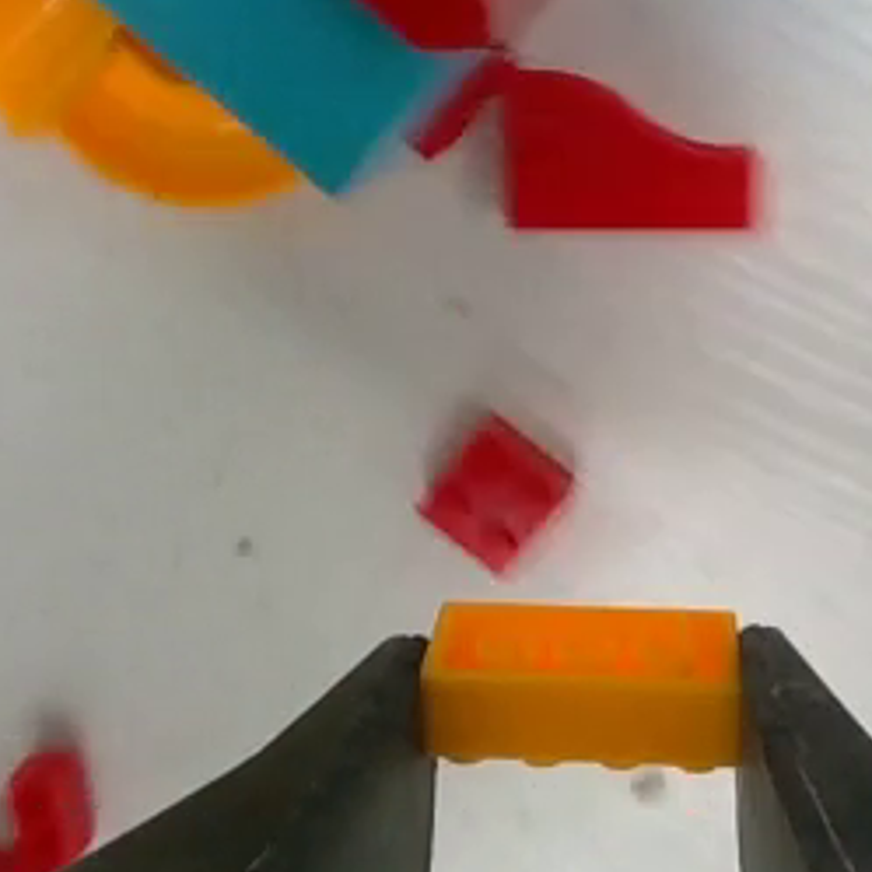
> How wide should I open the fingers to get around the tiny red lego at pixel column 502, row 488? Answer in metres.
0.015 m
> For this image, determine the depth of the tiny red lego at pixel column 502, row 488.
(A) 0.093 m
(B) 0.193 m
(B) 0.193 m
